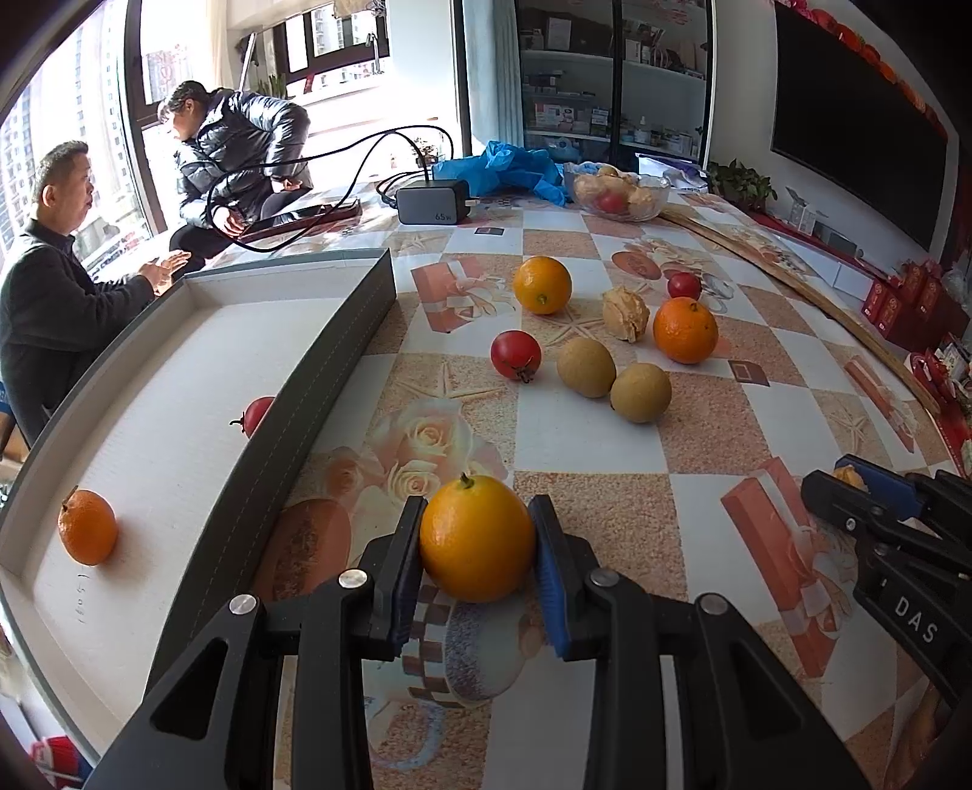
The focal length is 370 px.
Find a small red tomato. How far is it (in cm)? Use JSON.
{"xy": [514, 352], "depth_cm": 16.4}
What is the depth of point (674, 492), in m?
0.131
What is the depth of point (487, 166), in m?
0.366
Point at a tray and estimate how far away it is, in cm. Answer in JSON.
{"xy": [237, 344], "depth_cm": 20.8}
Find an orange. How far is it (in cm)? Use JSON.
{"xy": [477, 541], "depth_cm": 9.0}
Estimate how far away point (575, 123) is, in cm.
134.4
